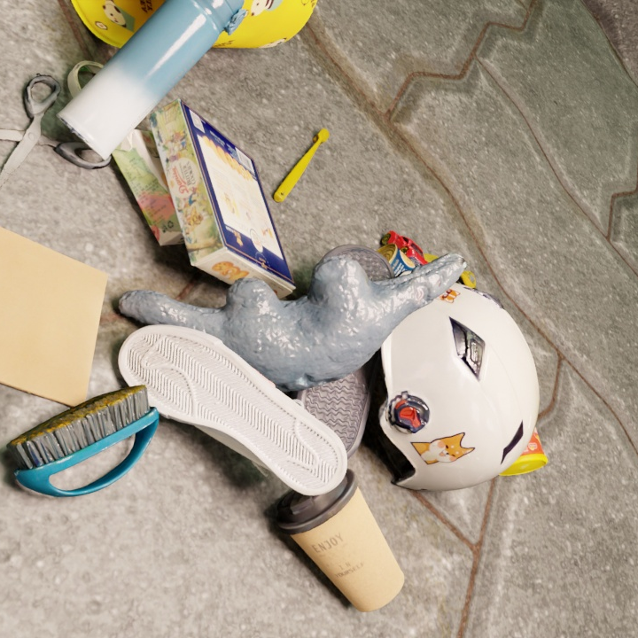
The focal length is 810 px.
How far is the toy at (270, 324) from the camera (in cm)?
83.0
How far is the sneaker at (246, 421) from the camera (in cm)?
77.8
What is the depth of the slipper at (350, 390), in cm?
94.1
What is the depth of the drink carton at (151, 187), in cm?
87.9
